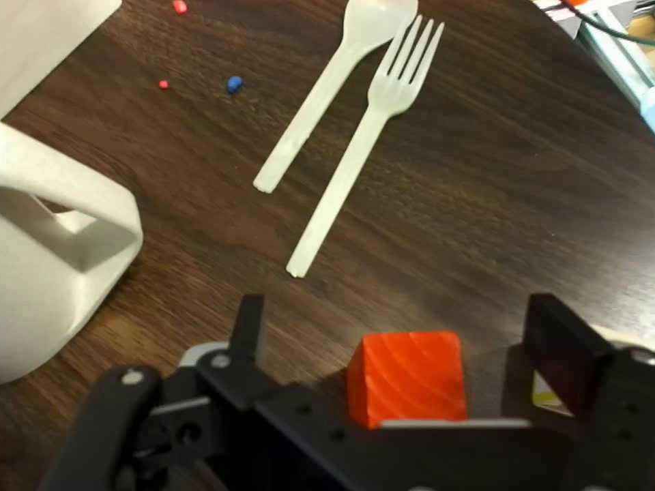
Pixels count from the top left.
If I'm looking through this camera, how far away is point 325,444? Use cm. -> 8.4 centimeters or so.
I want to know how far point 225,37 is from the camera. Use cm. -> 27.5 centimeters, roughly.
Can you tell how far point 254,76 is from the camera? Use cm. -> Looks like 26.5 centimeters.
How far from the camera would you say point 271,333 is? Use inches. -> Approximately 8.3 inches.
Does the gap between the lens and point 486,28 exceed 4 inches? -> Yes.
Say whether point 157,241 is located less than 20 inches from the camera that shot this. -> Yes.
